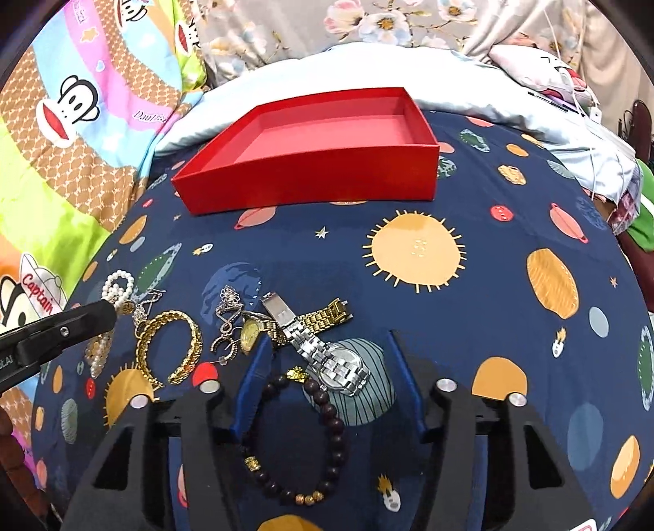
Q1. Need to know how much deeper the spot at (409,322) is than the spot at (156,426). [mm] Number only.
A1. 76

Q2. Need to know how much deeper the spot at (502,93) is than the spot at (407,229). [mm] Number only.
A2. 170

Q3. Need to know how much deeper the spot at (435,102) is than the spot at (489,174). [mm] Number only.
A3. 98

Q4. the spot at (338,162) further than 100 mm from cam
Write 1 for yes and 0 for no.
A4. 1

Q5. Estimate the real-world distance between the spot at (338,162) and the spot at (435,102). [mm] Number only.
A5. 280

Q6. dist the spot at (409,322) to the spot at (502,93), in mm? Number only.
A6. 579

